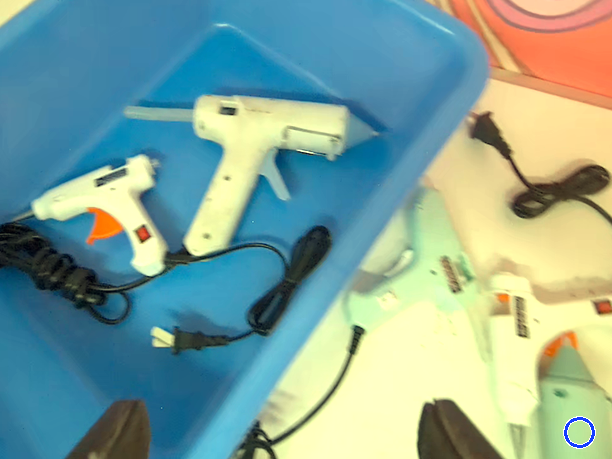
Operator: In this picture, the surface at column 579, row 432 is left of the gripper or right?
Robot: Right.
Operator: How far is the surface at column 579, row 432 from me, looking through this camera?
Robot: 289 mm.
